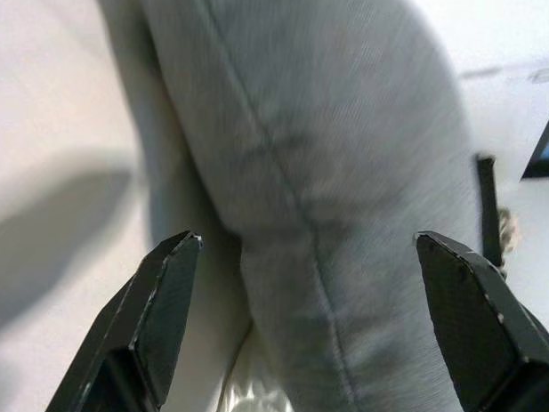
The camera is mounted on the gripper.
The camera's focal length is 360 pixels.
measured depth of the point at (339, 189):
135 millimeters
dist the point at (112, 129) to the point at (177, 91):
32 millimeters
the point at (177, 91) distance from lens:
158 millimeters
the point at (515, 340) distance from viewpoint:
67 millimeters
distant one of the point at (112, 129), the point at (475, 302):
The point at (112, 129)
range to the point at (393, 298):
148 millimeters
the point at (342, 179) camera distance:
134 millimeters
